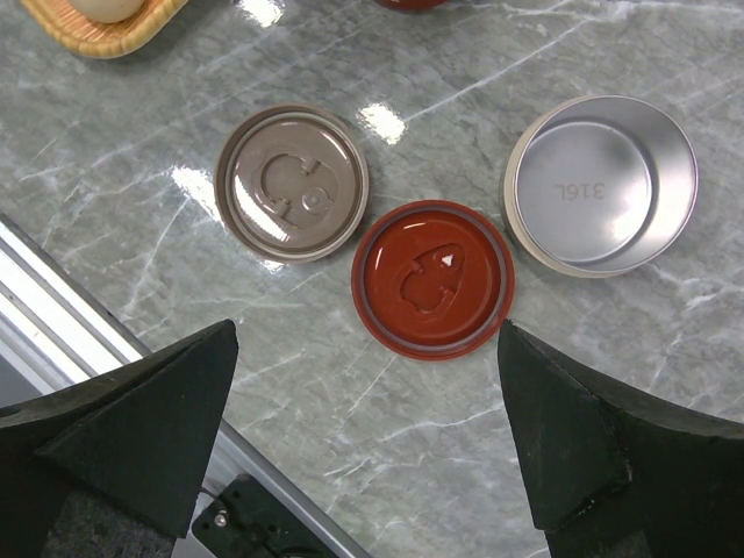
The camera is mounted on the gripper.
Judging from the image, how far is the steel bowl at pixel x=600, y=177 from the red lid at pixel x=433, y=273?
13.7 cm.
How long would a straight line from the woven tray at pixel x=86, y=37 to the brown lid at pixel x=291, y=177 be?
18.2 cm.
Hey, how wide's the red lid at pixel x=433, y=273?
11.8 cm.
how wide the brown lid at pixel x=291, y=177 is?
11.5 cm.
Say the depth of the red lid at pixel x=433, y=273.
34.2 cm.
